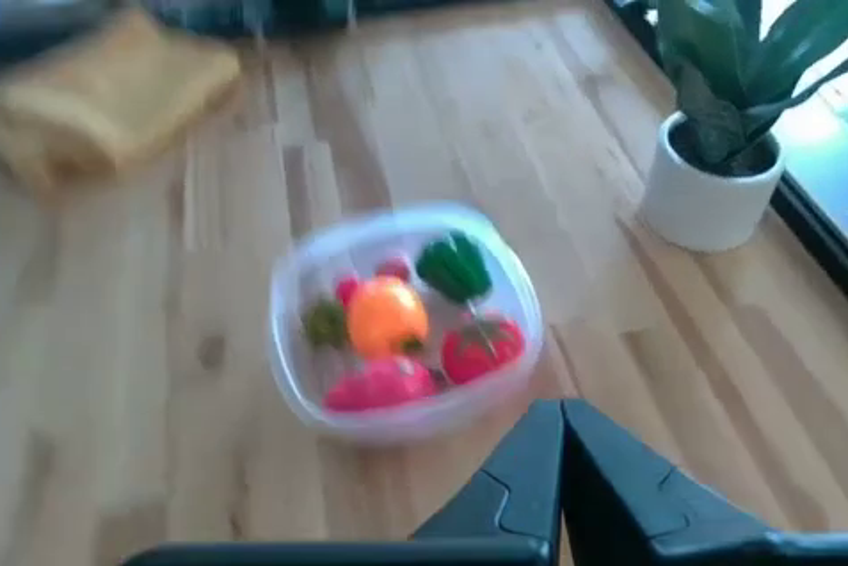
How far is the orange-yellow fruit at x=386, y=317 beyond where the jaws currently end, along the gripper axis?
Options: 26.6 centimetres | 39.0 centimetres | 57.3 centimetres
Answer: 26.6 centimetres
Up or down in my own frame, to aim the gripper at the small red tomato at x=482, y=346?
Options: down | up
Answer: down
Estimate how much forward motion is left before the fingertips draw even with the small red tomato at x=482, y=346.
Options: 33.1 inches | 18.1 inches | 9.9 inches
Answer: 9.9 inches
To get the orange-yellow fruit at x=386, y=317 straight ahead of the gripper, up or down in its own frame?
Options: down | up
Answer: down
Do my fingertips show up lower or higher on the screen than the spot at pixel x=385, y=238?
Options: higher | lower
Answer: lower
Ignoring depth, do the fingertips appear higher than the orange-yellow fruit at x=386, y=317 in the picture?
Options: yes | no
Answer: no
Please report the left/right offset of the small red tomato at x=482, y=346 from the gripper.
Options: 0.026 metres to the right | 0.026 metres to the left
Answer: 0.026 metres to the left
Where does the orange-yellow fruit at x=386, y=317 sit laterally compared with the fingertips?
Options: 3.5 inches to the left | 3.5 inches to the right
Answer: 3.5 inches to the left
